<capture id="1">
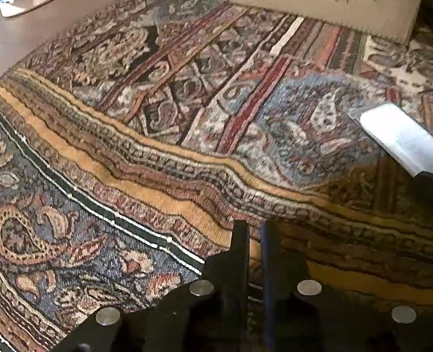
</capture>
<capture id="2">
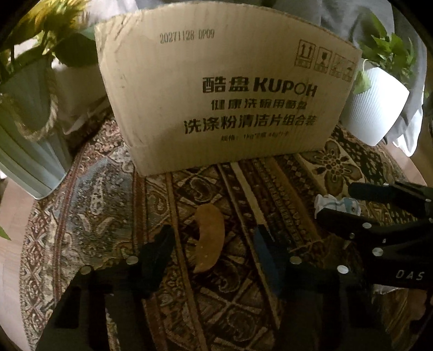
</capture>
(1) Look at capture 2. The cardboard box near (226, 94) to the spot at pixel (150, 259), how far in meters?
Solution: I'd say 0.116 meters.
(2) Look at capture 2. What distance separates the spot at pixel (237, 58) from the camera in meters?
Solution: About 0.091 meters.
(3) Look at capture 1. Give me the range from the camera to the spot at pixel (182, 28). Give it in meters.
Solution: Looks like 0.308 meters.
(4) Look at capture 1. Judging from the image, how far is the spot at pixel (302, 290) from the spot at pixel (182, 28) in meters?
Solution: It comes to 0.310 meters.
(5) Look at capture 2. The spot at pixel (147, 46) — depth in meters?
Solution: 0.071 meters.
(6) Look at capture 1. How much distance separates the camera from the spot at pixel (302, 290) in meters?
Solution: Around 0.071 meters.
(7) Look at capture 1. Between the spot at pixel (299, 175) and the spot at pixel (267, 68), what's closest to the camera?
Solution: The closer one is the spot at pixel (299, 175).
